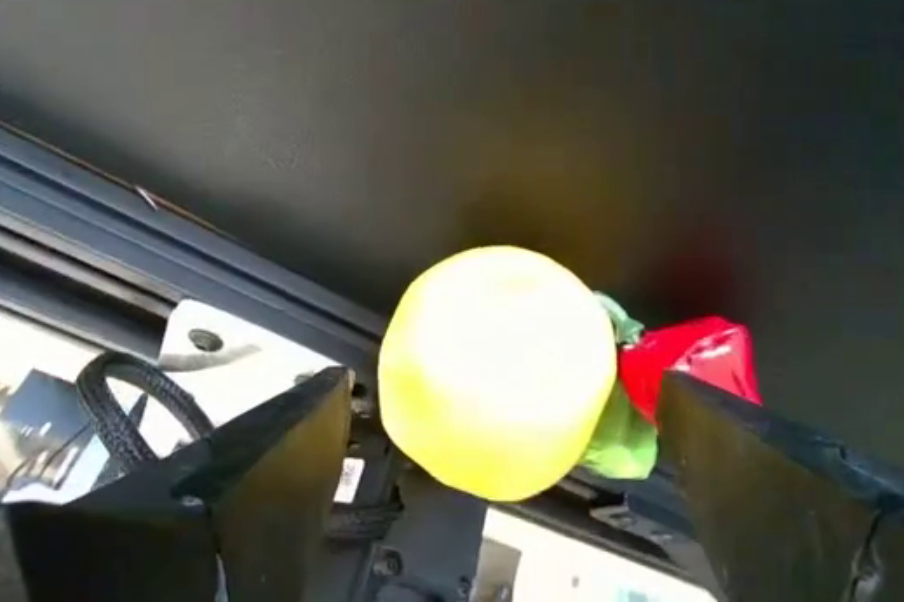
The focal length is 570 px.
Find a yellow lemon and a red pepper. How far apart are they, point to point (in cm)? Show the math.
Yellow lemon: pixel (497, 352), depth: about 11.0 cm
Red pepper: pixel (702, 348), depth: about 12.6 cm
Offset in the image plane: about 4.7 cm
Depth offset = 12.6 - 11.0 = 1.6 cm
Total distance = sqrt(offset in the image plane^2 + depth offset^2) = sqrt(4.7^2 + 1.6^2) = 5.0 cm
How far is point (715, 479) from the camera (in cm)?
8.7
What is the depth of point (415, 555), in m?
0.140
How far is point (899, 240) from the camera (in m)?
0.106
